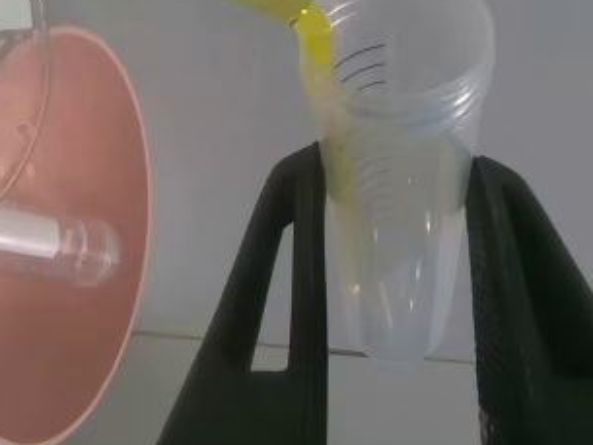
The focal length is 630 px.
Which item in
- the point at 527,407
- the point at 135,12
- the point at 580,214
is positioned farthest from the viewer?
the point at 580,214

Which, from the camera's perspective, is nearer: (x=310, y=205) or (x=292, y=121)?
(x=310, y=205)

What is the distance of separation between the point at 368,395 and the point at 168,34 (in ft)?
0.932

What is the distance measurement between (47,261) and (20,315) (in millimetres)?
33

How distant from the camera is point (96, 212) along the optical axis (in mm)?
292

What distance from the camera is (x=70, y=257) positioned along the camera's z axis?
10.52 inches

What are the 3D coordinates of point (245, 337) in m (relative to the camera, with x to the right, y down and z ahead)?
(-0.007, 0.015, 0.087)

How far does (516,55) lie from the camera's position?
0.304m

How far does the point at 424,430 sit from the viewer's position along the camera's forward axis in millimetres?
472

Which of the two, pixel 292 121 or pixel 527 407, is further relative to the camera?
pixel 292 121

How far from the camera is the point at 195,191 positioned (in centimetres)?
37.5

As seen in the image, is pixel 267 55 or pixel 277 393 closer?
pixel 277 393

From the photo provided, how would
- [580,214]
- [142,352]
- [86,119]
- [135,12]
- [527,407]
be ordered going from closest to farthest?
[527,407] → [86,119] → [135,12] → [580,214] → [142,352]

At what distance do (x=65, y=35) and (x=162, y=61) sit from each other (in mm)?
110

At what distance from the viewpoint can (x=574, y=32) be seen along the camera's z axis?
0.964 ft

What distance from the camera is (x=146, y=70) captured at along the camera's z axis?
1.100 feet

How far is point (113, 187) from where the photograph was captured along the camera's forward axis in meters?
0.291

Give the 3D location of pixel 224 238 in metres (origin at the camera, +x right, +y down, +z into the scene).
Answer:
(-0.043, 0.009, 0.392)

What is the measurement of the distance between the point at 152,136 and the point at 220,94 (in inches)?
1.94

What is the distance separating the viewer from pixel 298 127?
0.343m

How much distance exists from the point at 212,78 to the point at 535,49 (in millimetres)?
165

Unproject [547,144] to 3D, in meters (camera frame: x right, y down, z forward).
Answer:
(0.136, -0.042, 0.331)
